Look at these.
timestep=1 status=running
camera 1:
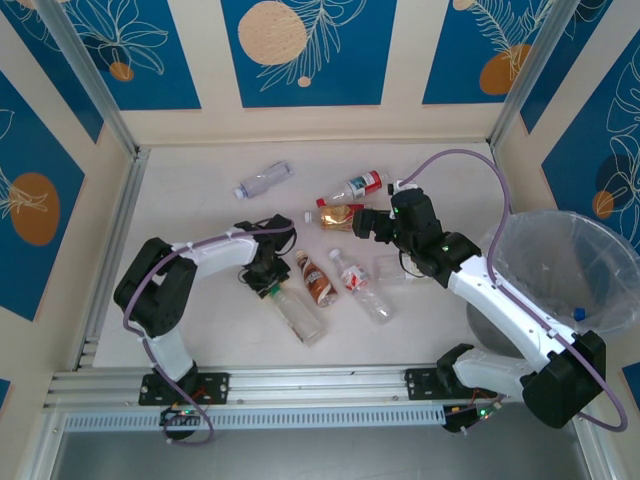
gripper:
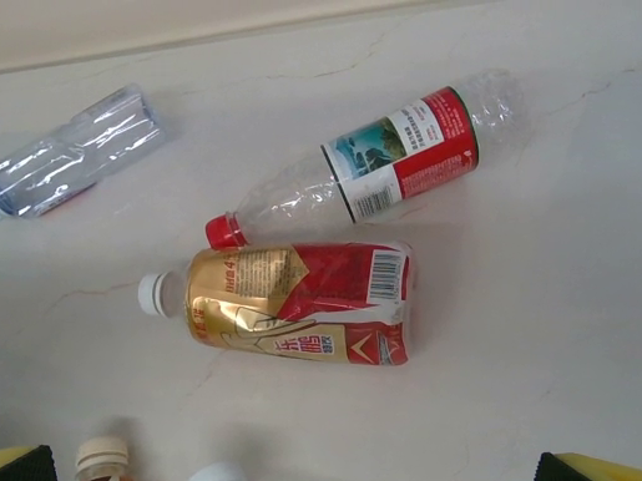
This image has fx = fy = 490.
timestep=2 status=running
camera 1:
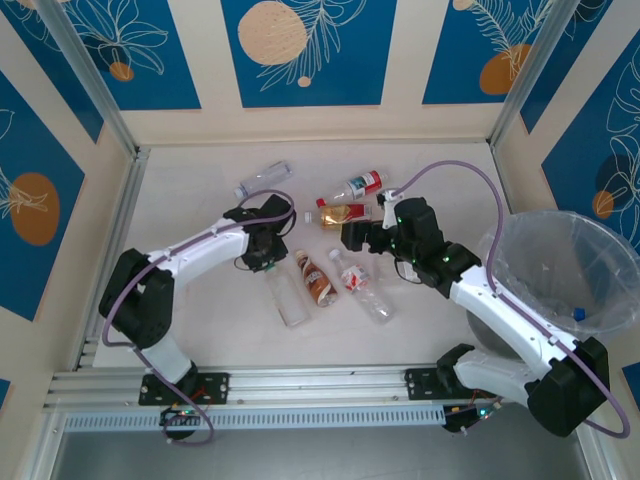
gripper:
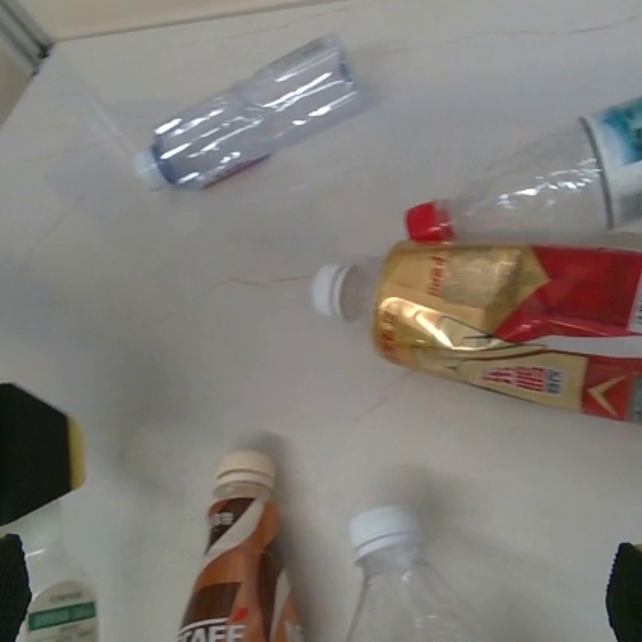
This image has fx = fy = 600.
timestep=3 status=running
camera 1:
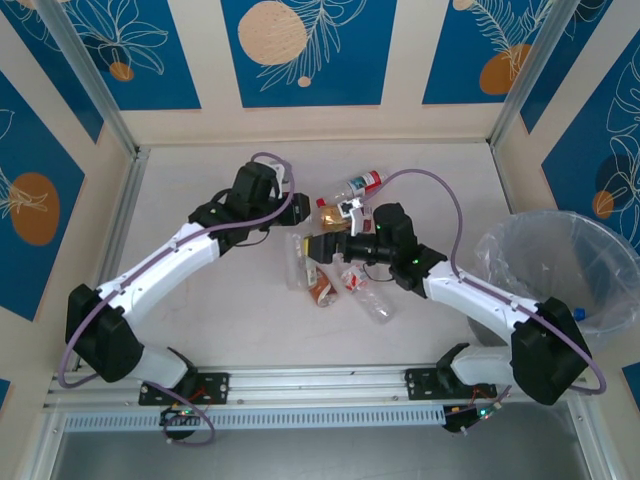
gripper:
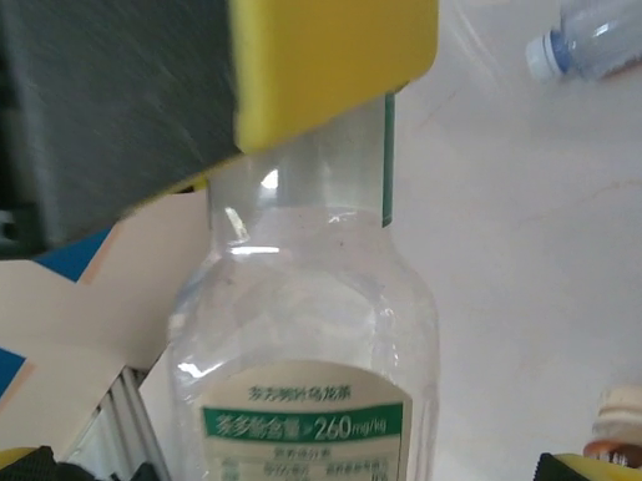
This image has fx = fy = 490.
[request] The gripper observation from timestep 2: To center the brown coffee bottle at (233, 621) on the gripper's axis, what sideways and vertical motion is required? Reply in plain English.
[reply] 35 mm left and 147 mm down, then it's aligned.
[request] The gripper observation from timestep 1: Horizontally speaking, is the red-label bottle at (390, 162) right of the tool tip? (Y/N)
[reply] Y.
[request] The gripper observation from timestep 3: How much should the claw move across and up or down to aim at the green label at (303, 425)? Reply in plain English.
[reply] Translate 2 mm right and 9 mm up.
